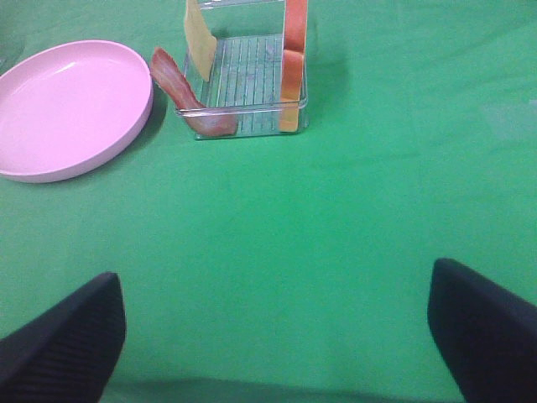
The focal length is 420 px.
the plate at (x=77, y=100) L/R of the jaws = Left
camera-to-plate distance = 486 mm
